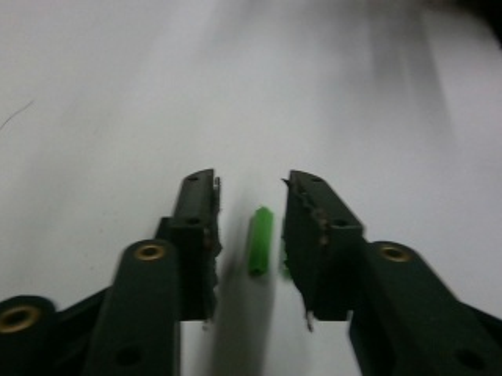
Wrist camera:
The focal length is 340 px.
the tabletop @ (x=83, y=118)/the green peg @ (x=259, y=240) farther from lens: tabletop
the green peg @ (x=259, y=240) long side (inches): 1.0
